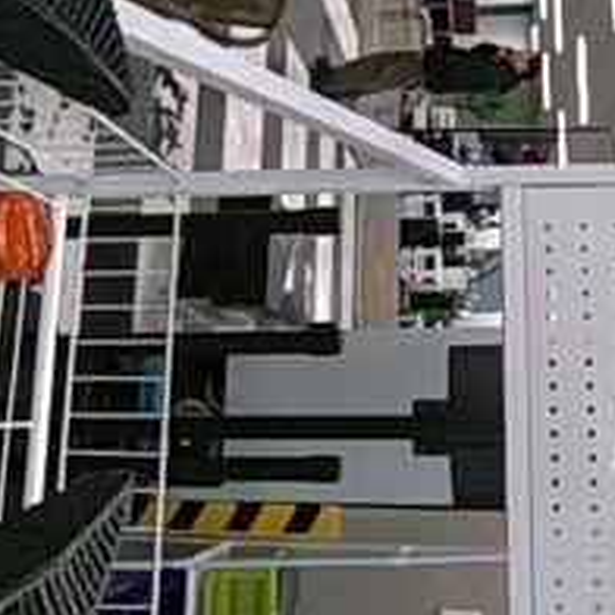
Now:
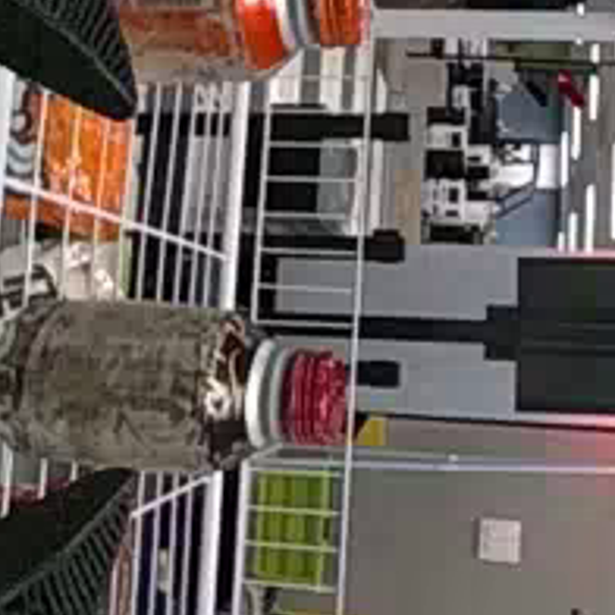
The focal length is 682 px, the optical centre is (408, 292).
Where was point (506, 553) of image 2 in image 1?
out of view
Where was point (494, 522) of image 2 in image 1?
[453, 613]
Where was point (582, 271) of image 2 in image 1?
hidden
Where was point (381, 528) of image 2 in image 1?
out of view
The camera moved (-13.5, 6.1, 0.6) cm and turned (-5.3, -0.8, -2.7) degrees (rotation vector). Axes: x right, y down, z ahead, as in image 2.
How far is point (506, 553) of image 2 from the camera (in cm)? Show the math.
In image 1: out of view, so can't triangulate
Estimated depth ≈ 200.4 cm
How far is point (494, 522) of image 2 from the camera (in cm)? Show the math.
In image 1: (453, 613)
Lens distortion: small
Without the rotation = (453, 613) rotated by (5.3, 0.8, 2.7) degrees = (448, 541)
Parallax in x = 448 - 494 = -46 px
Pixels from centre = 448 - 408 = 40 px
Depth = (focal length × move right - pixels from centre × move ahead) / parallax = (682 × (-13.5) - 40 × 0.6) / (-46) = (-9207 - 24) / (-46) = -9231 / (-46) = 200.7 cm
